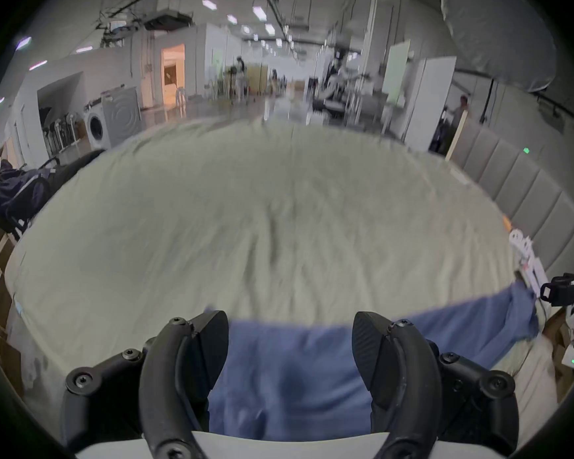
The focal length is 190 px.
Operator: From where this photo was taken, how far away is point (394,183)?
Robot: 481 millimetres
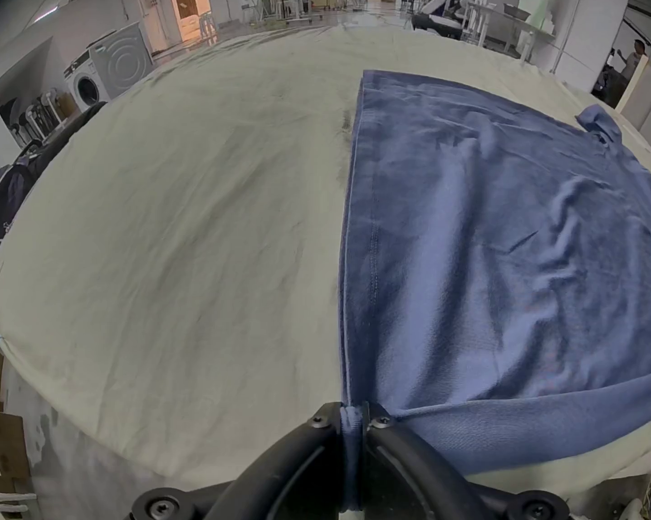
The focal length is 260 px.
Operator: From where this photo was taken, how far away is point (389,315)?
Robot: 147 millimetres
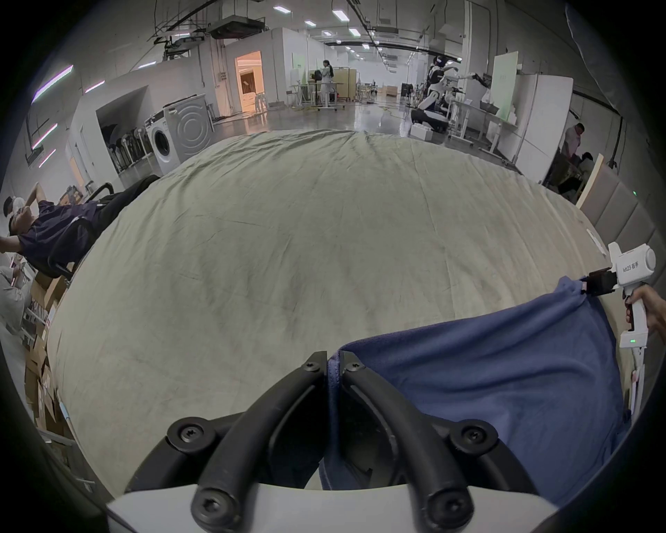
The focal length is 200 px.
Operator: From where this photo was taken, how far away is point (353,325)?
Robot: 188 millimetres
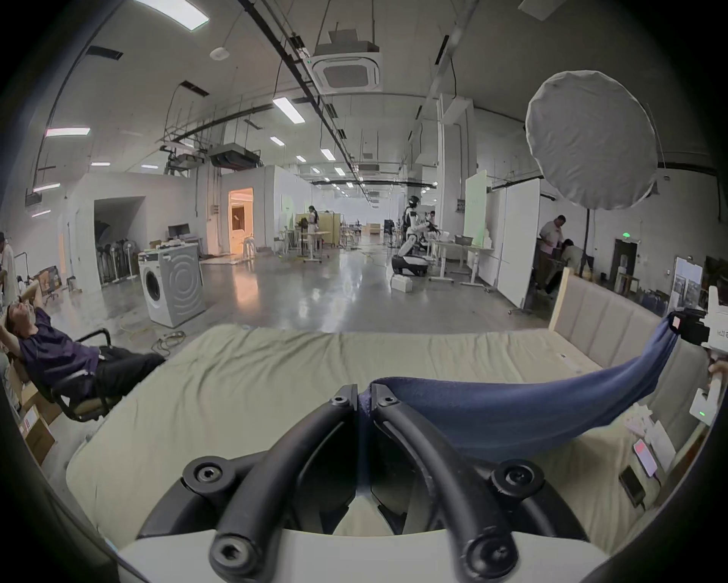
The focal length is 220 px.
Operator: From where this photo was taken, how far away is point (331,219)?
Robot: 6797 millimetres
